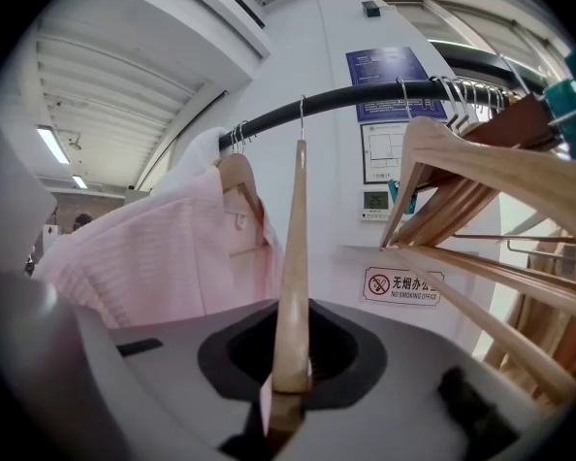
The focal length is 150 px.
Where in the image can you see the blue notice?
[395, 72]

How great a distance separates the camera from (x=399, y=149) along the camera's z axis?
0.329m

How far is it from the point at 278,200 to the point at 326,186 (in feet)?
0.646

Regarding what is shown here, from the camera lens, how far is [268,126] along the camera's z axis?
0.190 m

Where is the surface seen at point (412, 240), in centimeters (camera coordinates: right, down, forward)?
(26.0, 2.2, 24.9)

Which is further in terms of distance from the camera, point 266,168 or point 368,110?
point 266,168

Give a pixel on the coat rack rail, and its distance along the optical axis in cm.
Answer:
(371, 98), 11.7 cm

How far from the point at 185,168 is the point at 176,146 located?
1882 millimetres

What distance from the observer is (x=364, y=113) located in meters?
0.374

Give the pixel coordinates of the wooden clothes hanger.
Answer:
(295,222)

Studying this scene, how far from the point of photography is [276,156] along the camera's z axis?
0.581 m

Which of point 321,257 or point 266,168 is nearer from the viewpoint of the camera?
point 321,257

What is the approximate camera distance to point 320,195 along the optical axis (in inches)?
18.95

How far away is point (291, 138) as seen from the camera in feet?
1.795

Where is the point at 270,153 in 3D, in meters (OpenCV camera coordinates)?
(-0.081, -0.337, 0.599)

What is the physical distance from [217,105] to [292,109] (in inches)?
51.16

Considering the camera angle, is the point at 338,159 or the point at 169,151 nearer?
the point at 338,159

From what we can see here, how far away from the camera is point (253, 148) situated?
64.9 cm

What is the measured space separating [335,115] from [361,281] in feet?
1.943

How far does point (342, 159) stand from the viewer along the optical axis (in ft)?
1.377
